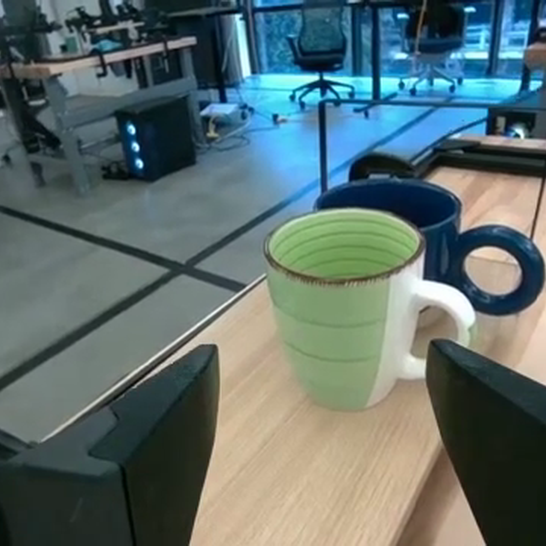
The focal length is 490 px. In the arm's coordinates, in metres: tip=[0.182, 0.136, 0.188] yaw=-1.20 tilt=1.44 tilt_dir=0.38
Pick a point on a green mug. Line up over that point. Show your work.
Green mug: at (346, 310)
Going straight down, the gripper lands: below the image
Offset right in the image ~ 0.021 m
Offset up in the image ~ 0.125 m
Image right, in the arm's axes = (cos(yaw), sin(yaw)) = (cos(-1.20), sin(-1.20)) = (0.362, -0.932)
Image up, in the arm's axes = (-sin(yaw), cos(yaw)) = (0.932, 0.362)
Move = offset right * image right + offset up * image up = 0.021 * (0.362, -0.932) + 0.125 * (0.932, 0.362) = (0.124, 0.026) m
Goal = tip + move = (0.182, 0.136) + (0.124, 0.026) = (0.306, 0.162) m
Distance to move = sqrt(0.124**2 + 0.026**2) = 0.127 m
Lined up before the move (within 0.02 m)? 0.127 >= 0.02, so no
